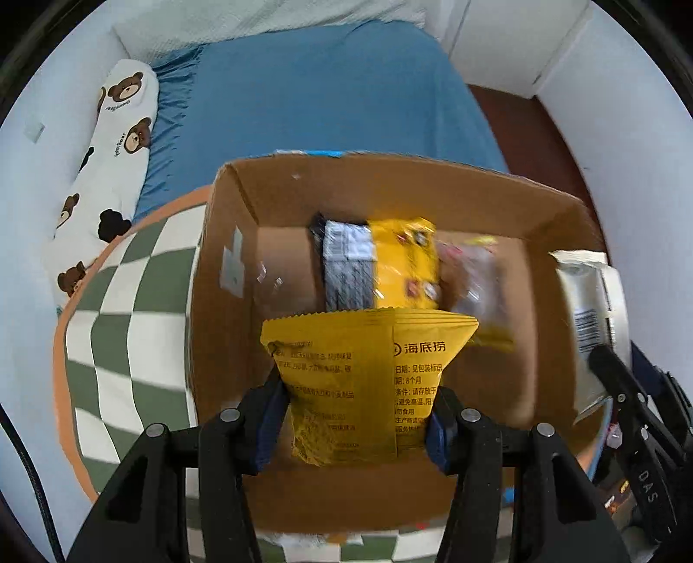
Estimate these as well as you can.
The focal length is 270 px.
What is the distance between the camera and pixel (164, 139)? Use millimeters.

About 647 millimeters

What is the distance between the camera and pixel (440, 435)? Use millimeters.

About 72 millimeters

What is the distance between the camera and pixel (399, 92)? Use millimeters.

About 701 millimeters

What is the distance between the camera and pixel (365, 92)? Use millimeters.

About 695 millimeters

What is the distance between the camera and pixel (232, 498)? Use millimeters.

About 43 millimeters

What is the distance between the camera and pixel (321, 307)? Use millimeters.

About 236 millimeters

